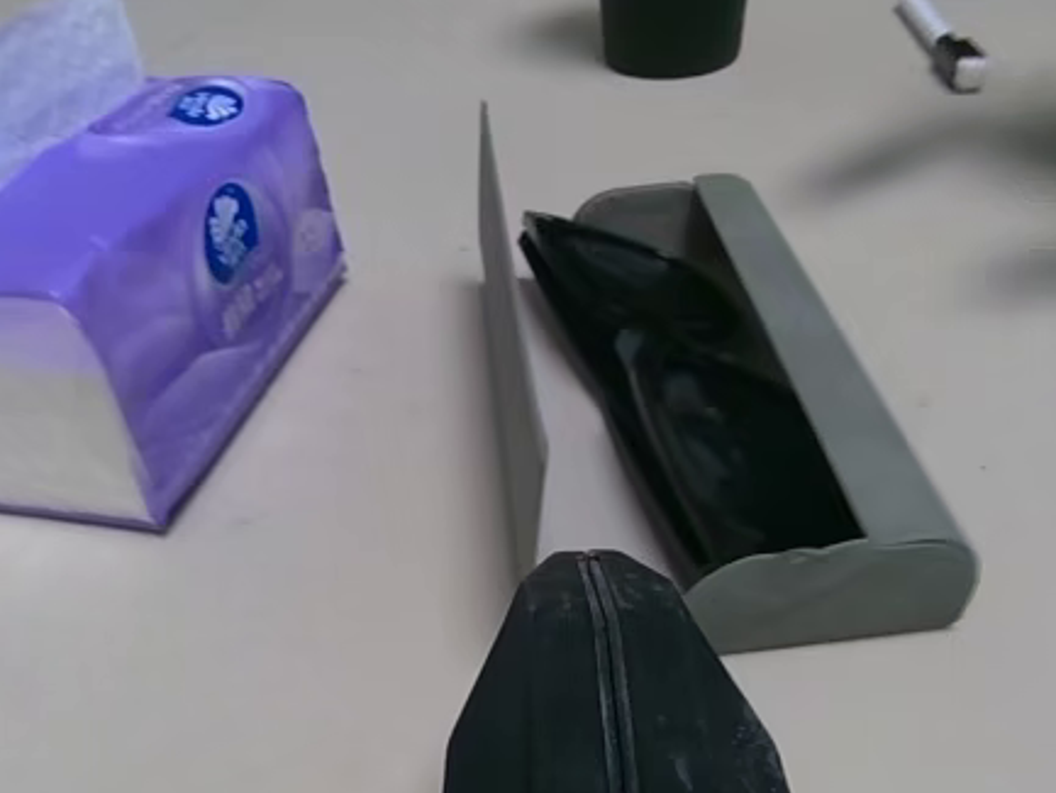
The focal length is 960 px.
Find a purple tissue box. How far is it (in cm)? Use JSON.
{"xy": [59, 355], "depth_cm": 19.6}
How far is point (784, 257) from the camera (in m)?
0.241
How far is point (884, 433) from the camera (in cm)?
19.3
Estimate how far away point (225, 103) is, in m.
0.252
